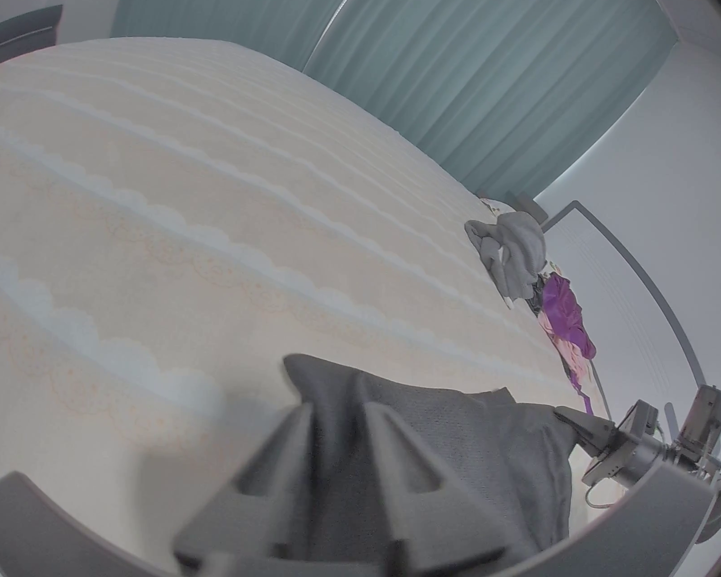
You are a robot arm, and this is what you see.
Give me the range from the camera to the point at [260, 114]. 25 centimeters
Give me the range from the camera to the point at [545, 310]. 48 centimeters
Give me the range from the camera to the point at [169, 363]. 7 centimeters
